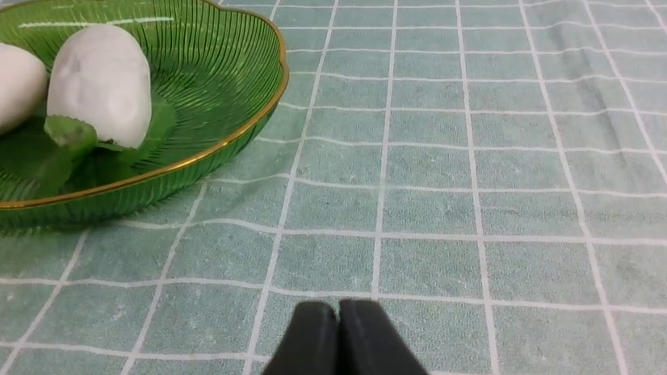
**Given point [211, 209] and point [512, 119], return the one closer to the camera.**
Point [211, 209]

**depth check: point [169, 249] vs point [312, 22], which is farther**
Point [312, 22]

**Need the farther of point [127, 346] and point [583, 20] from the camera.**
Point [583, 20]

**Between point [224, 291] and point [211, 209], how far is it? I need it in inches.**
2.4 in

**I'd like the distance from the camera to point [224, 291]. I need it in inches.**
12.8 in

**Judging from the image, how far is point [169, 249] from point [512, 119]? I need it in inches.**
8.4 in

